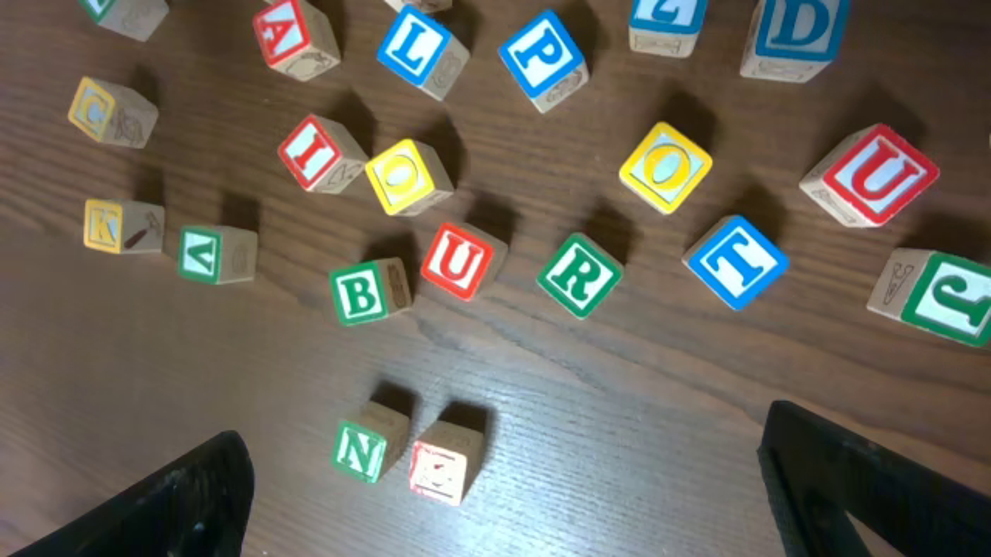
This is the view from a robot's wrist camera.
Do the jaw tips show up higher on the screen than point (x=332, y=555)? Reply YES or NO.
YES.
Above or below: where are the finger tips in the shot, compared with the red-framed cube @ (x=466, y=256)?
The finger tips appear below the red-framed cube @ (x=466, y=256) in the shot.
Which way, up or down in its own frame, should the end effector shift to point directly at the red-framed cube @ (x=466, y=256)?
In gripper coordinates, the vertical direction toward the red-framed cube @ (x=466, y=256) is down.
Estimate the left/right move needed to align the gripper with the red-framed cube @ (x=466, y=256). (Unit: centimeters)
1.2 cm to the left, approximately.
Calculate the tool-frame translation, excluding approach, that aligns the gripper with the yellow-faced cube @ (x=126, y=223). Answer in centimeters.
You'd move 22.5 cm to the left and 2.7 cm down.
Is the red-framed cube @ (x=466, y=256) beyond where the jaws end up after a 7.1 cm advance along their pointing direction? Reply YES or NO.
YES
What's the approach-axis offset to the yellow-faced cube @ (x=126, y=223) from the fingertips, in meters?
0.218 m ahead.
